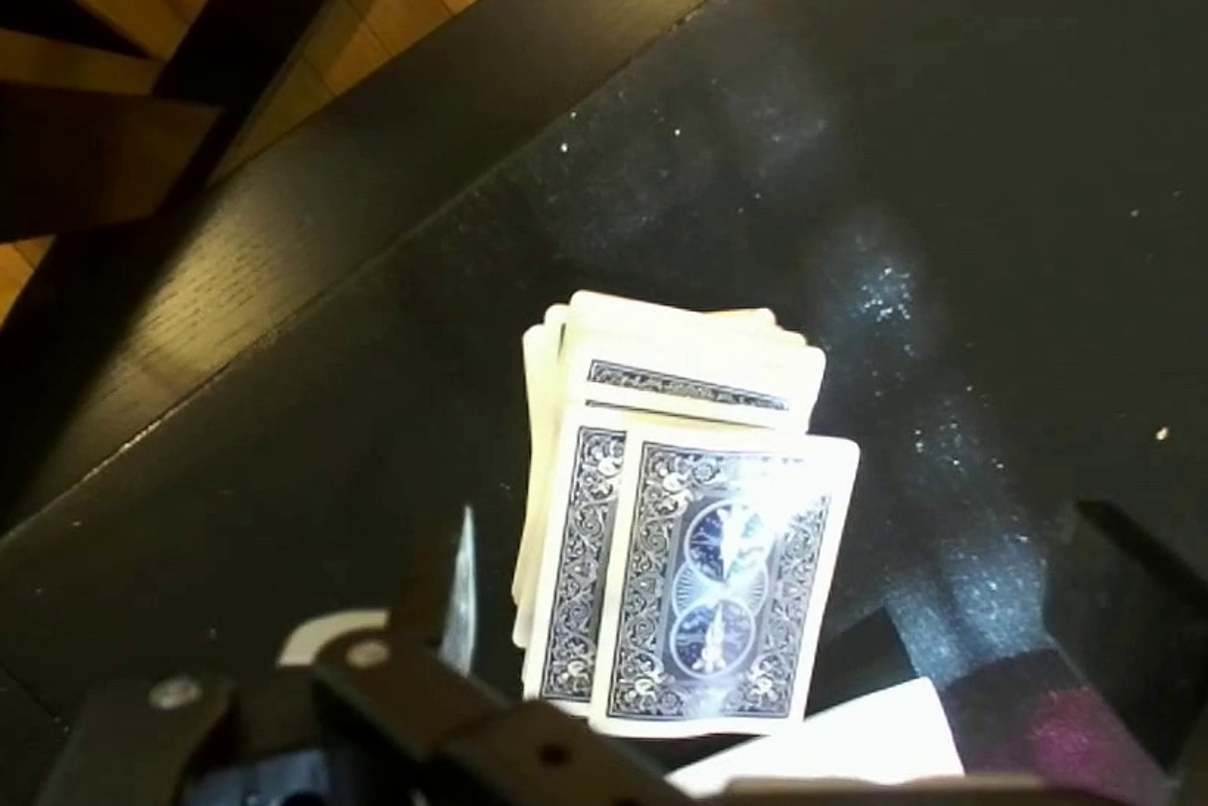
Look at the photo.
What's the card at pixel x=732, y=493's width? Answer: 64 millimetres
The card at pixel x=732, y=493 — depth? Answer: 293 millimetres
